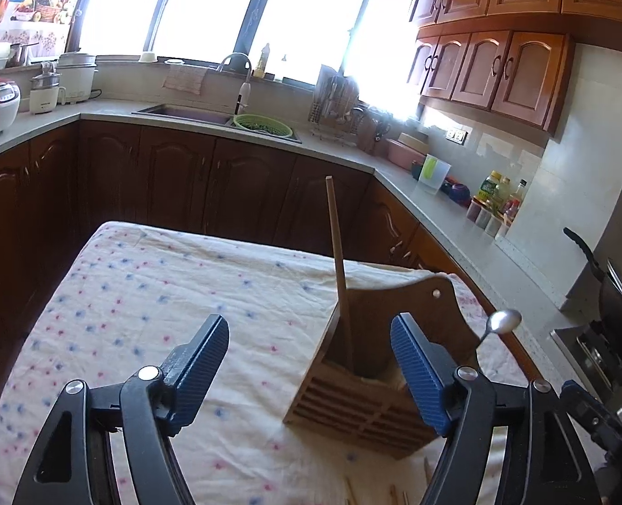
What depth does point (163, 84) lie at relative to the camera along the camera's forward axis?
1.28 meters

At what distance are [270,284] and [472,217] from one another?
964 mm

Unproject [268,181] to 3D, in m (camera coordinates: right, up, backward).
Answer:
(-0.185, 0.309, -1.199)

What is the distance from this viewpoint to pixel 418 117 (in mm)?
1794

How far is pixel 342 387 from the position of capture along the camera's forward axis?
198mm

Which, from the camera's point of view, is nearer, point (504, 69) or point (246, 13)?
point (504, 69)

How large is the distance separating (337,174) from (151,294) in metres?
1.04

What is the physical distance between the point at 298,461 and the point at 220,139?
3.732ft

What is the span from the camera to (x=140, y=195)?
1.12m

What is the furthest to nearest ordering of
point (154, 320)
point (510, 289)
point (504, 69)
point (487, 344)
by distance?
1. point (504, 69)
2. point (510, 289)
3. point (487, 344)
4. point (154, 320)

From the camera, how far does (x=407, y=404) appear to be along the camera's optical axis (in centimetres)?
18.9

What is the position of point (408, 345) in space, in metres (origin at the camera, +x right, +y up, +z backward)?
(0.037, -0.035, -0.097)

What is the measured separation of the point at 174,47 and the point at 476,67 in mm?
1771

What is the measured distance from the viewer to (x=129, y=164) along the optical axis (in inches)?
40.65

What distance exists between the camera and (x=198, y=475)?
6.78 inches

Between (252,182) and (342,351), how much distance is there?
42.78 inches

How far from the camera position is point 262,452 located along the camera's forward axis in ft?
0.70

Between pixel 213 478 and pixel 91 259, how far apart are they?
34.4cm

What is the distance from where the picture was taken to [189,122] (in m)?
1.01

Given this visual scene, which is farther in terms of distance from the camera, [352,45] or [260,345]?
[352,45]

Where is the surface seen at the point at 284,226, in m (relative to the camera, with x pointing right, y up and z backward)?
(-0.127, 0.123, -1.334)

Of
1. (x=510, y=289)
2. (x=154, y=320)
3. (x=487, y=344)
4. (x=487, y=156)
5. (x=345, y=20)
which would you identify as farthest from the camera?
(x=345, y=20)
